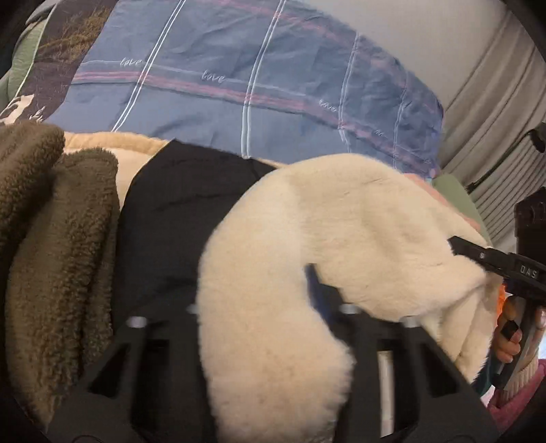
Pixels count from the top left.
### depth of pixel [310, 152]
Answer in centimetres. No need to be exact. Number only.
52

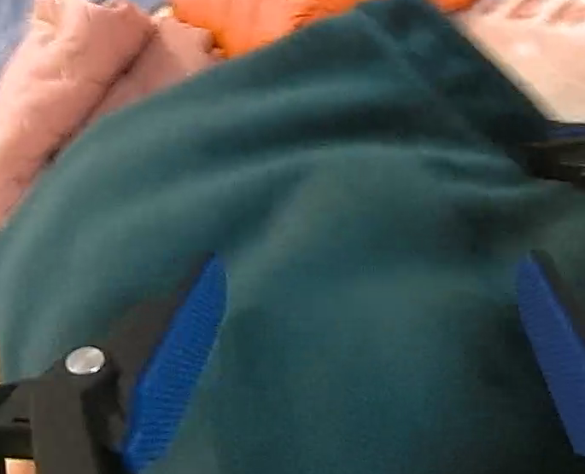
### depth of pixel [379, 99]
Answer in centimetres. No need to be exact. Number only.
19

